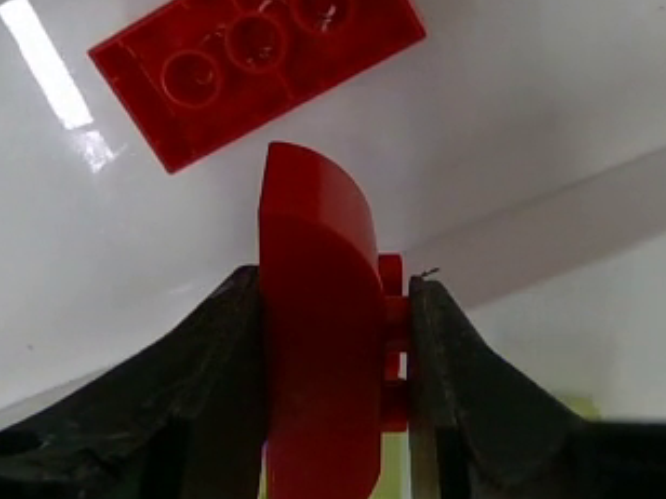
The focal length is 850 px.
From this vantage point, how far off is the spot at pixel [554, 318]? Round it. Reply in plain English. The depth of the spot at pixel [554, 318] is 9 inches.
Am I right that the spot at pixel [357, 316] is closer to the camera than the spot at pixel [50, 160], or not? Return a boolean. True
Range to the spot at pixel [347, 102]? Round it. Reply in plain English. The depth of the spot at pixel [347, 102] is 8 inches.
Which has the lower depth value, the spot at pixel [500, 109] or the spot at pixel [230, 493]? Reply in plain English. Comparing how far the spot at pixel [500, 109] and the spot at pixel [230, 493] are from the camera, the nearer is the spot at pixel [230, 493].
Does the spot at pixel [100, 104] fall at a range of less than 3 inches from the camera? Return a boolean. False
